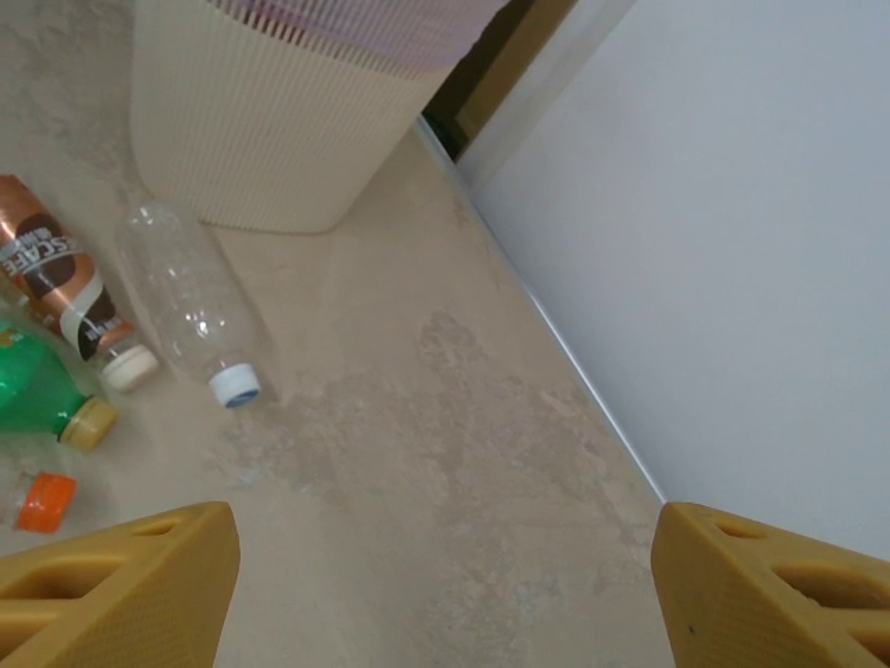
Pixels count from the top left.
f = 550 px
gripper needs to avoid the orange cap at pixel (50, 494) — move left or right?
right
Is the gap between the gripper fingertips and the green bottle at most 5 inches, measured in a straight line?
no
